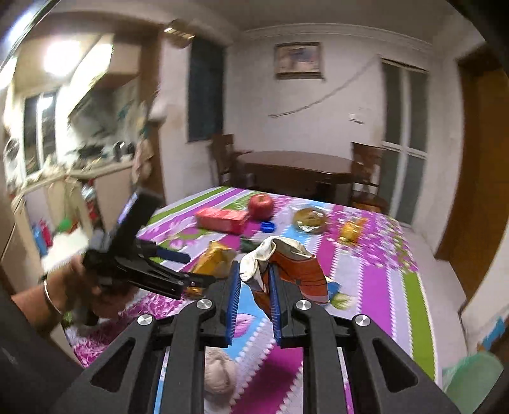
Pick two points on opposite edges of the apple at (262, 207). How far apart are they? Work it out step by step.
True span: about 6.9 cm
Opposite edges: (248, 207), (273, 207)
Span in pixels = 273 - 248 = 25 px
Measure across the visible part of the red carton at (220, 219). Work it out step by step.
True span: about 5.8 cm
Opposite edges: (219, 231), (222, 209)
Span in pixels = sqrt((222 - 219)^2 + (231 - 209)^2) = 22 px
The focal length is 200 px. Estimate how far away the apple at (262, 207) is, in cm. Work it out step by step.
Depth = focal length * true span / span in pixels = 200 * 6.9 / 25 = 55.2 cm
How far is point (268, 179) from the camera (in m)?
1.47
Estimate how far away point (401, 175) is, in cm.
191.8
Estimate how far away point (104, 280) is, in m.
0.15
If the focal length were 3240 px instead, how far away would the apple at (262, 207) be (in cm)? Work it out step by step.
Depth = focal length * true span / span in pixels = 3240 * 6.9 / 25 = 894.2 cm
